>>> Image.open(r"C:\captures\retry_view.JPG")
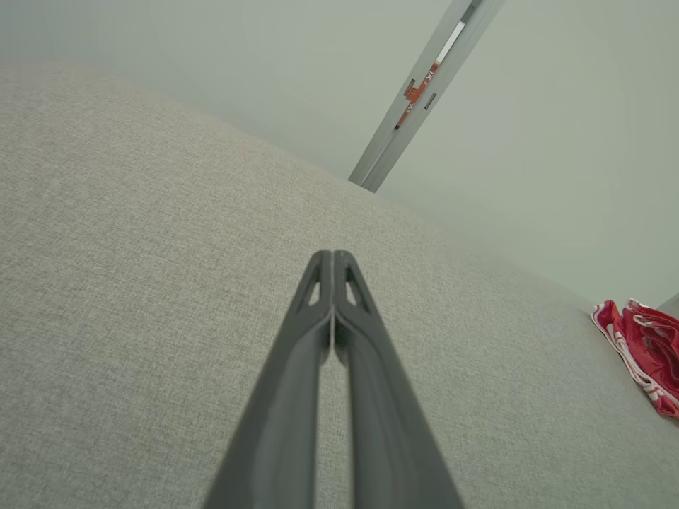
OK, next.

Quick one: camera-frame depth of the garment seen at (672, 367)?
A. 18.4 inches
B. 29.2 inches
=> A
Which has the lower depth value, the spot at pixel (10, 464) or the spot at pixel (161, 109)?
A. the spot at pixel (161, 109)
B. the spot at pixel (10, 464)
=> B
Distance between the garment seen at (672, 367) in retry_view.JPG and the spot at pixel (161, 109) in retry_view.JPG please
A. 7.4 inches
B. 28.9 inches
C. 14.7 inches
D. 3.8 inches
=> B
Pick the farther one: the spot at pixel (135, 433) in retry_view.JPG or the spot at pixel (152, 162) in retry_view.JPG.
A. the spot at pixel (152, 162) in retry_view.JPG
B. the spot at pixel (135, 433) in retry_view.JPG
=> A
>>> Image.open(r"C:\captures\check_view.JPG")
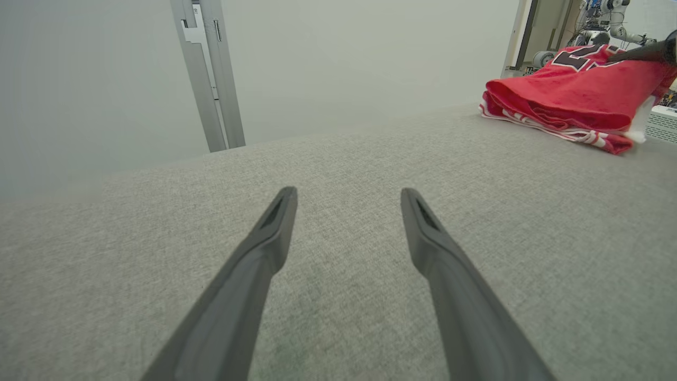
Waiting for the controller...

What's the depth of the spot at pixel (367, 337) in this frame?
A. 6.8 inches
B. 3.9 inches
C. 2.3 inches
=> B
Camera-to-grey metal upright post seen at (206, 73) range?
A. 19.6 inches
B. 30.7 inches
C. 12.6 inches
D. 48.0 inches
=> A
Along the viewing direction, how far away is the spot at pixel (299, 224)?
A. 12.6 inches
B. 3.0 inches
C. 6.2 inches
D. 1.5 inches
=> C
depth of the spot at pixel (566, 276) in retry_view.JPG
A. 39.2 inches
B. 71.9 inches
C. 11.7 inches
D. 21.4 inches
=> A
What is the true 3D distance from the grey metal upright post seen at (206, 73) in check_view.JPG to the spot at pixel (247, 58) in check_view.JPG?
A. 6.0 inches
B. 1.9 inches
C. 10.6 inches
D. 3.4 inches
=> D
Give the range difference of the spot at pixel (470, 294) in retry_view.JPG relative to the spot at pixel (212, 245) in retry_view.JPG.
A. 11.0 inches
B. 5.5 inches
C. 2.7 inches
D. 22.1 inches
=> B
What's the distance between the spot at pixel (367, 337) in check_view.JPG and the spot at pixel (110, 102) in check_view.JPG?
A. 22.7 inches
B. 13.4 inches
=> A
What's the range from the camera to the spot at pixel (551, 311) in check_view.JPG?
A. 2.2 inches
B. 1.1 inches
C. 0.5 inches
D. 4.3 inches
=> D
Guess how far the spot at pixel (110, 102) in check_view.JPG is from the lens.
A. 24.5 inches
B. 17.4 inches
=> B
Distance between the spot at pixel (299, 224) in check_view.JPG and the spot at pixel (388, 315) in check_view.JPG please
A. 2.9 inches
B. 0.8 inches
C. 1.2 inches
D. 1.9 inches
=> A
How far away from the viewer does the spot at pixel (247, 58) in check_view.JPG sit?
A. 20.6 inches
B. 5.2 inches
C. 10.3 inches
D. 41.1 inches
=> A
